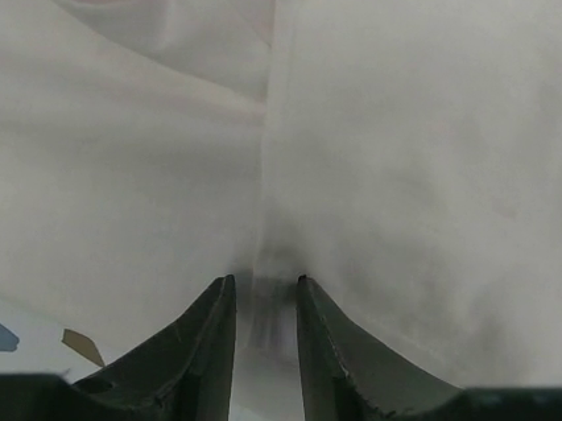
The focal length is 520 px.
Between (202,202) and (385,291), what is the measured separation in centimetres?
5.9

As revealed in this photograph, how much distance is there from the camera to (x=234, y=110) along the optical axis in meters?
0.133

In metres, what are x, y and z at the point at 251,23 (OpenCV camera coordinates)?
(-0.007, -0.042, 0.118)

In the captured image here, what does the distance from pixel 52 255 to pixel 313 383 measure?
0.303ft

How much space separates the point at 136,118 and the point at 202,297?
50mm

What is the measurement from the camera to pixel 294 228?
14.4cm

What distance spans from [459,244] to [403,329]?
0.104ft

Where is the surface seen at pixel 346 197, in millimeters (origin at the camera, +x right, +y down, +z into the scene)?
(17, -3, 140)

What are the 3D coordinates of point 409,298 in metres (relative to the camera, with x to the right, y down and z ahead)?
(0.037, 0.026, 0.152)

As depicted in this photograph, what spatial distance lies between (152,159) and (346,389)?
90 millimetres

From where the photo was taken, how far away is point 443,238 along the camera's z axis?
0.469 feet

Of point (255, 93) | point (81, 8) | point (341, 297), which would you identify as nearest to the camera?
point (81, 8)

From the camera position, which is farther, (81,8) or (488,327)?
(488,327)

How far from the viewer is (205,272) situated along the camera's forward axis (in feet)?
0.503

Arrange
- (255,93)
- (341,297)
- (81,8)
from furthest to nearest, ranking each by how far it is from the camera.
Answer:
1. (341,297)
2. (255,93)
3. (81,8)

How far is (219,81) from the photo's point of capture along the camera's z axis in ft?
0.422

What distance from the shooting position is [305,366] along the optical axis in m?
0.122

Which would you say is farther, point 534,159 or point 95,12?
point 534,159

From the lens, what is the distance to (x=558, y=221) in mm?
143

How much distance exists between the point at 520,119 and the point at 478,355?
0.072 m

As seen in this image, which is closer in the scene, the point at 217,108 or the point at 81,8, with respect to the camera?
the point at 81,8

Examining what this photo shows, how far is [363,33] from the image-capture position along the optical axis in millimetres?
120

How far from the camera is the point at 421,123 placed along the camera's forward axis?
0.425 ft
